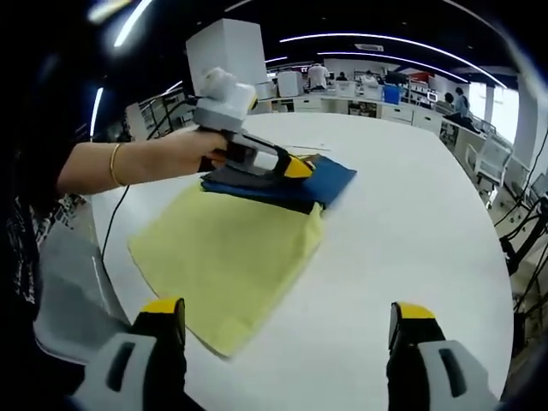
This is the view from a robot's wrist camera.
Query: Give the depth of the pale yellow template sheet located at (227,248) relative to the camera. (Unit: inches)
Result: 9.4in or so.
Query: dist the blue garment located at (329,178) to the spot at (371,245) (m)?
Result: Just about 0.164m.
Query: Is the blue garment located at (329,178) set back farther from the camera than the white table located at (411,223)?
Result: yes
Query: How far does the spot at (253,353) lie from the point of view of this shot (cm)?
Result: Roughly 13.6cm from the viewpoint.
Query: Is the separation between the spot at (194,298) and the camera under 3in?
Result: no
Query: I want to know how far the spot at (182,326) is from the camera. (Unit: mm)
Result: I'd estimate 79mm.
